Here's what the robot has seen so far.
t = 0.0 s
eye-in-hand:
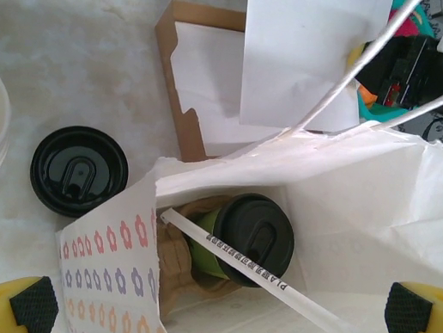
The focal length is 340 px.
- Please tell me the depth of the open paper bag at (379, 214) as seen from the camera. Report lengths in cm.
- 27.2 cm
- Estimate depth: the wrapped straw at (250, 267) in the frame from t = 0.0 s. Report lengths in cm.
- 25.6 cm
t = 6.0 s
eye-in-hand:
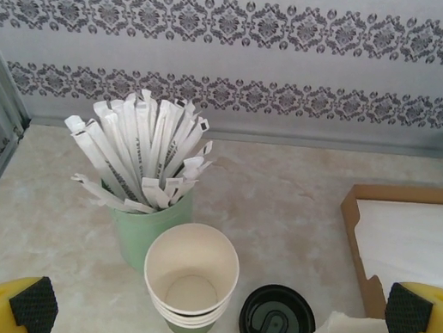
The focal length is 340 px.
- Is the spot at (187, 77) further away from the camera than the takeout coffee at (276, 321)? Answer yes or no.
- yes
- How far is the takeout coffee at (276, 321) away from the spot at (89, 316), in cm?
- 23.7 cm
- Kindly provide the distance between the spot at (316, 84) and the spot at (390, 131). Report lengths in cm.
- 19.8 cm
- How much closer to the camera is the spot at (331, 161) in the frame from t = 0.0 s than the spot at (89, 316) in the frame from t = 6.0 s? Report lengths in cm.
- 14.2 cm
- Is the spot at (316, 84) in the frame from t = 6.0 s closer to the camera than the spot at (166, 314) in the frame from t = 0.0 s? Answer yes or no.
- no
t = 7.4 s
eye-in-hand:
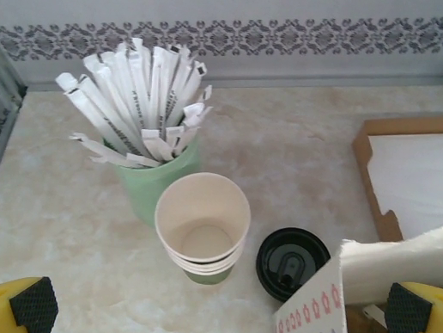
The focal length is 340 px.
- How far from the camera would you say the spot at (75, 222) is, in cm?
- 47.5 cm
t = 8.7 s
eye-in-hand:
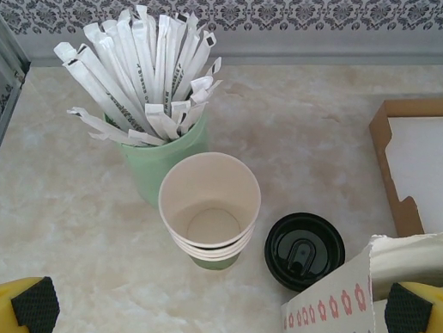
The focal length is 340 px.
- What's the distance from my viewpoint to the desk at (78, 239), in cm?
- 43.5 cm
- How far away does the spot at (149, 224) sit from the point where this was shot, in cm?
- 44.4 cm
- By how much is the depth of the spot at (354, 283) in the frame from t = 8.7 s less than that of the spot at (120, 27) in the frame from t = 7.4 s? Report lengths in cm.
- 39.5 cm
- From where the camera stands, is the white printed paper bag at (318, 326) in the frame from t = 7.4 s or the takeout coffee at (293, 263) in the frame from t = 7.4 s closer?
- the white printed paper bag
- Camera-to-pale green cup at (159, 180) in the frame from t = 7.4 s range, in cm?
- 35.7 cm
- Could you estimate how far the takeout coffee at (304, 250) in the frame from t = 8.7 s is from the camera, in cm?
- 40.1 cm
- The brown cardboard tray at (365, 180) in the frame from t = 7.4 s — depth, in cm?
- 49.6 cm
